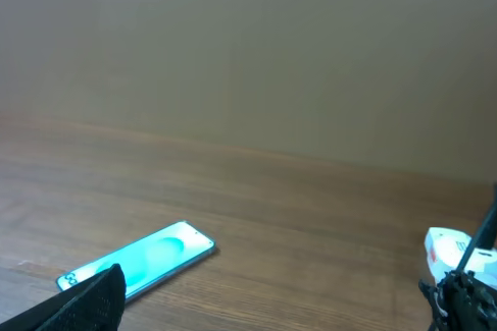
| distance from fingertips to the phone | 0.295 m |
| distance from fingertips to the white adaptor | 0.292 m |
